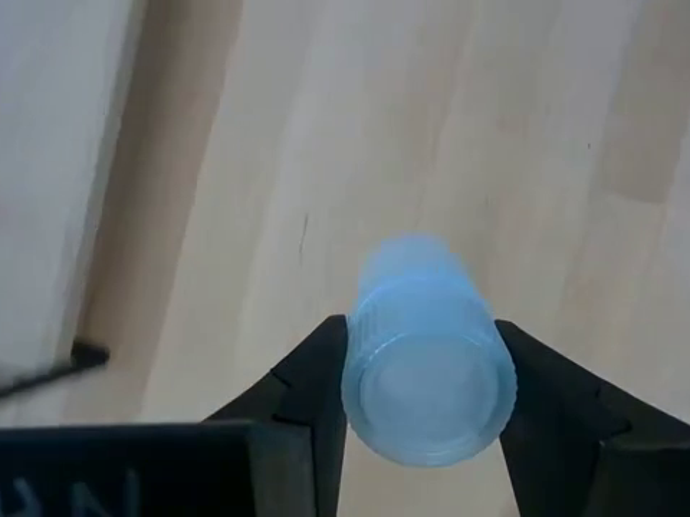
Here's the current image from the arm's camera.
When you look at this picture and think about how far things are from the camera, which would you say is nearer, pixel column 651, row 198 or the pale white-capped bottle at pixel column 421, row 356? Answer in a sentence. The nearer to the camera, of pixel column 651, row 198 and the pale white-capped bottle at pixel column 421, row 356, is the pale white-capped bottle at pixel column 421, row 356.
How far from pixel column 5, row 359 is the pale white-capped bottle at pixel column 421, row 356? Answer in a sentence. distance from the pale white-capped bottle at pixel column 421, row 356 to pixel column 5, row 359 is roughly 27.9 centimeters
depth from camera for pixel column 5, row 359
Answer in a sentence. Pixel column 5, row 359 lies at roughly 27.2 centimeters from the camera.
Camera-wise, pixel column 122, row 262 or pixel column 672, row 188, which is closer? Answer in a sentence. Of pixel column 122, row 262 and pixel column 672, row 188, the one in front from the camera's view is pixel column 672, row 188.
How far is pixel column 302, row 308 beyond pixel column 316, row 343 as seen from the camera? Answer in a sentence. The camera's distance to pixel column 302, row 308 is greater than its distance to pixel column 316, row 343 by 20.5 centimeters.
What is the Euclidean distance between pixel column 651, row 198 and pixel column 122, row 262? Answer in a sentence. Taking depth into account, pixel column 651, row 198 and pixel column 122, row 262 are 33.1 centimeters apart.
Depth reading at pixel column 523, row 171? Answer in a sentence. The camera sees pixel column 523, row 171 at a depth of 27.3 centimeters.
